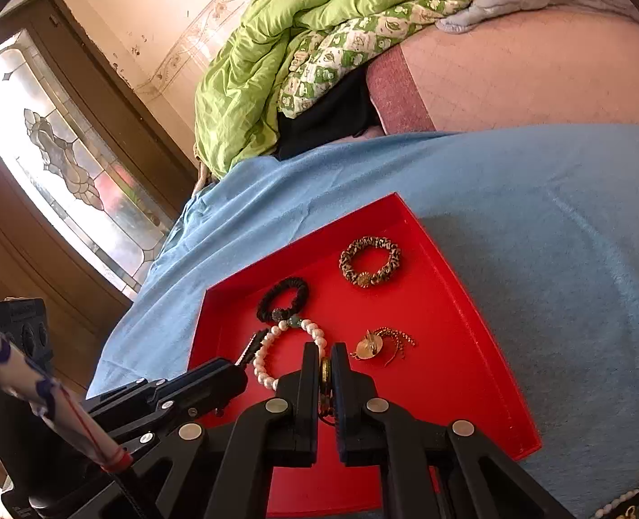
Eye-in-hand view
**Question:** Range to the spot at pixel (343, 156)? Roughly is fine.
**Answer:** About 44 cm from the camera.

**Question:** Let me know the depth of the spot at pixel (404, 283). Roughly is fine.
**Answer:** Somewhere near 22 cm.

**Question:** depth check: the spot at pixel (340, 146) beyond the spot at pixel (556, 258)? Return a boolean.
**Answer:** true

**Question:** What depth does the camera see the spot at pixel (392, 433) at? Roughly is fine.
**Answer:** Depth: 6 cm.

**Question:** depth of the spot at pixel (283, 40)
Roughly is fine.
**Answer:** About 47 cm from the camera.

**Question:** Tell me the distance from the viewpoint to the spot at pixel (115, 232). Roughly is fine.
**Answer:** The camera is 82 cm from the spot at pixel (115, 232).

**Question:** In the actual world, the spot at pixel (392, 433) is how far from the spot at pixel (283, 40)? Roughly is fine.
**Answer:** That's roughly 67 cm.

